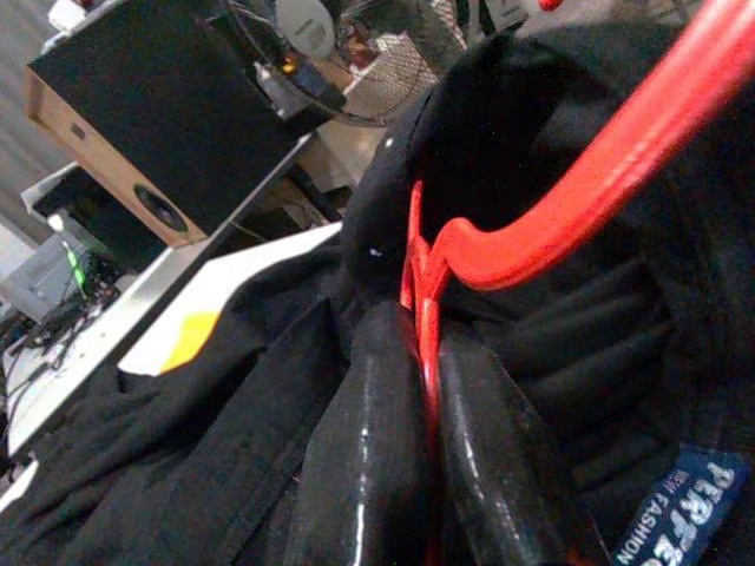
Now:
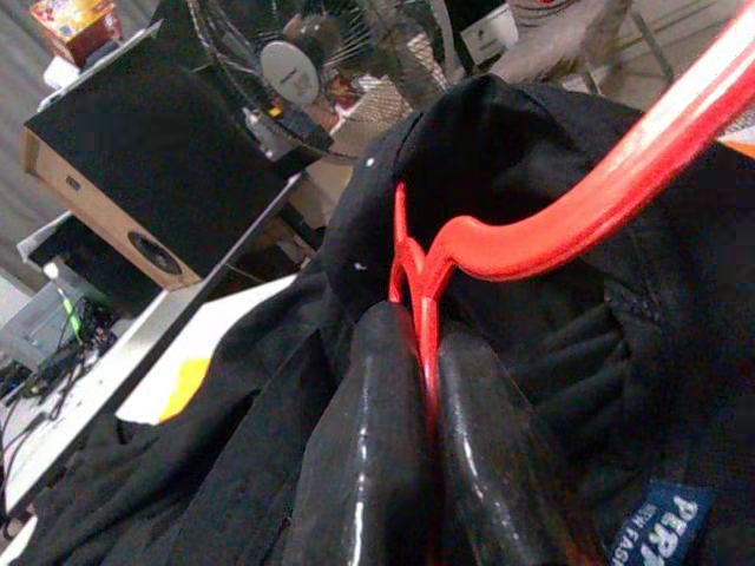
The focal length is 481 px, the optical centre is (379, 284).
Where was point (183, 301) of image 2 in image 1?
[187, 258]
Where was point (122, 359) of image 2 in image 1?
[124, 313]
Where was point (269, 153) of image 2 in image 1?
[280, 112]
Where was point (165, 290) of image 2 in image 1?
[170, 247]
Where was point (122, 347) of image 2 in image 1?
[125, 302]
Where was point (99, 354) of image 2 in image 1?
[103, 308]
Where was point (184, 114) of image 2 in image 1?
[194, 66]
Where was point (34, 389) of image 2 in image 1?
[38, 340]
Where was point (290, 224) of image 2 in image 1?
[298, 186]
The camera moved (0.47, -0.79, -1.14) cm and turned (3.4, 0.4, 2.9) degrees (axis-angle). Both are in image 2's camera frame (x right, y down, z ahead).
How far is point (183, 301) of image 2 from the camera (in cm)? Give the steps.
In image 1: (187, 258)
Lens distortion: small
Corrected for the turn = (187, 258) rotated by (-3.4, -0.4, -2.9) degrees = (183, 296)
Parallax in y = 296 - 301 = -5 px, too small to triangulate
Depth by eye ≈ 85.0 cm
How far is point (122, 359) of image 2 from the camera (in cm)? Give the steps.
In image 1: (124, 313)
Lens distortion: small
Corrected for the turn = (124, 313) rotated by (-3.4, -0.4, -2.9) degrees = (121, 355)
Parallax in y = 355 - 359 = -4 px, too small to triangulate
Depth by eye ≈ 84.2 cm
